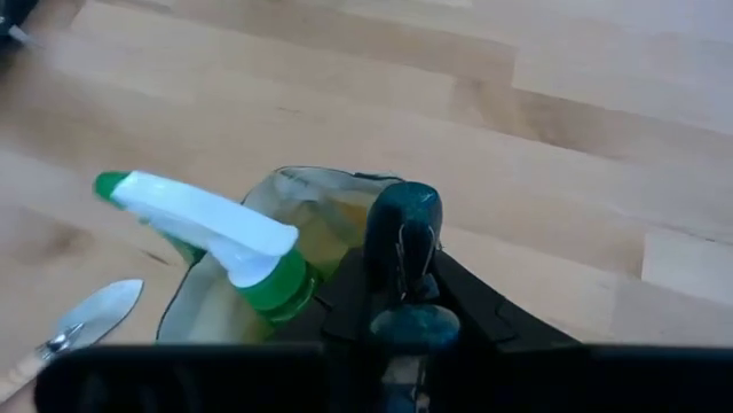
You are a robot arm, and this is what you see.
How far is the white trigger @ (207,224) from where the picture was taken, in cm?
It's roughly 13.8 centimeters from the lens.
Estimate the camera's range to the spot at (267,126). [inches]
Around 13.6 inches.
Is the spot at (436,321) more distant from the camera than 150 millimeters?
no
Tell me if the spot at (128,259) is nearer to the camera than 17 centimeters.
no
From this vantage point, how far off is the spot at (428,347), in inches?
The spot at (428,347) sits about 2.7 inches away.
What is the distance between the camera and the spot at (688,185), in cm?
Roughly 29.2 centimeters.
